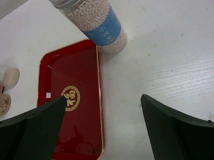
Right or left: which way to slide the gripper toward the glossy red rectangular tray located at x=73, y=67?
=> left
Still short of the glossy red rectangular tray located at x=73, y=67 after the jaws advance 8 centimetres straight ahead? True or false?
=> True.
